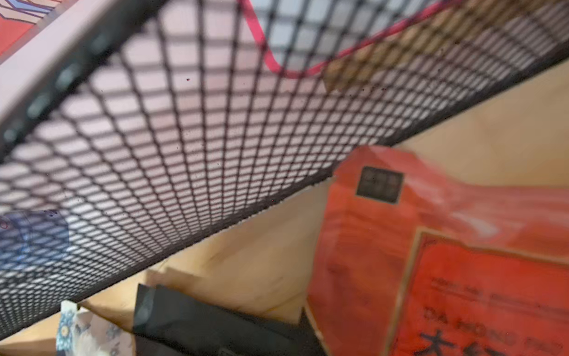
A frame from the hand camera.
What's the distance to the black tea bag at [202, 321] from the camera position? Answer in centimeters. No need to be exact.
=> 10 centimeters.
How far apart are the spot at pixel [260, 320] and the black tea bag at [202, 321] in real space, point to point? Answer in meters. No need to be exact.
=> 0.02 meters.
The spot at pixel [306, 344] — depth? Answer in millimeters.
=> 91 millimeters.
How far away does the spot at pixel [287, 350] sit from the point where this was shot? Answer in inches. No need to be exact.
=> 4 inches.
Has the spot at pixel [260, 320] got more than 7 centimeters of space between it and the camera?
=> Yes.
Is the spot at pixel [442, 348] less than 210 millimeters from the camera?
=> Yes.
